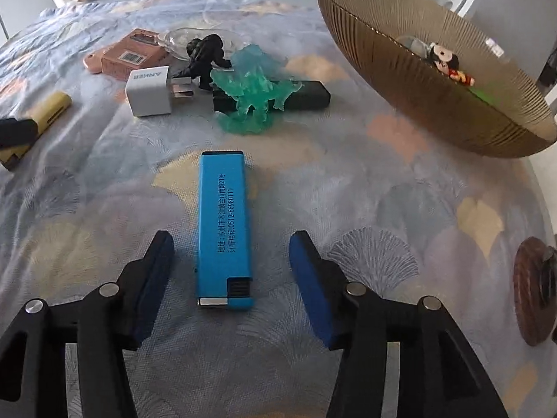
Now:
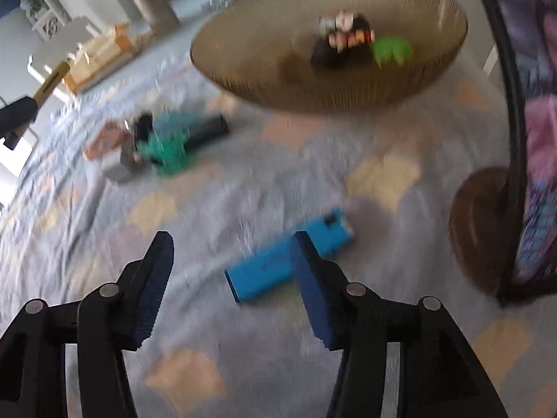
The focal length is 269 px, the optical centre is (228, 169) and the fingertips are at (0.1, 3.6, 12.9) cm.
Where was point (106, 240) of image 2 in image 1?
[109, 201]
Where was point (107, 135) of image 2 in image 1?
[135, 47]
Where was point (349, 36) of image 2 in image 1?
[452, 71]
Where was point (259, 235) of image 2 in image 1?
[381, 254]
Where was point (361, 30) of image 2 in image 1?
[462, 72]
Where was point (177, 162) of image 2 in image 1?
[254, 118]
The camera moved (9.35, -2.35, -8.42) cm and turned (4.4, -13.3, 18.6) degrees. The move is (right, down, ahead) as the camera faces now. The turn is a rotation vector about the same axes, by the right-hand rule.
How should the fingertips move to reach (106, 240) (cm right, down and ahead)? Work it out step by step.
Match in image 1: (109, 201)
Lens distortion: too large to triangulate
Depth by eye ≈ 23.1 cm
Right of the camera ≈ -11.7 cm
Down from the camera ≈ 6.8 cm
Offset = (right, down, depth) - fingertips = (-11.7, 6.8, 23.1) - (0.1, 3.6, 12.9) = (-11.8, 3.2, 10.2) cm
Would the fingertips close on that exact spot? no
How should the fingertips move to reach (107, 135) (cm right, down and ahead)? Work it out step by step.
Match in image 1: (135, 47)
Lens distortion: large, but it mostly cancels out here
Without the rotation = (135, 47) rotated by (-4.4, 13.3, -18.6) degrees = (174, 100)
Disparity in x = 174 - 107 = 67 px
Pixels from centre = 174 - 228 = -54 px
Depth = (focal length * move right - pixels from centre * move ahead) / disparity = (269 * 9.35 - (-54) * (-8.42)) / 67 = (2515.15 - 454.68) / 67 = 2060.47 / 67 = 30.8 cm
Right of the camera ≈ -15.1 cm
Down from the camera ≈ -4.2 cm
Offset = (right, down, depth) - fingertips = (-15.1, -4.2, 30.8) - (0.1, 3.6, 12.9) = (-15.2, -7.8, 17.9) cm
Would the fingertips close on that exact spot? no
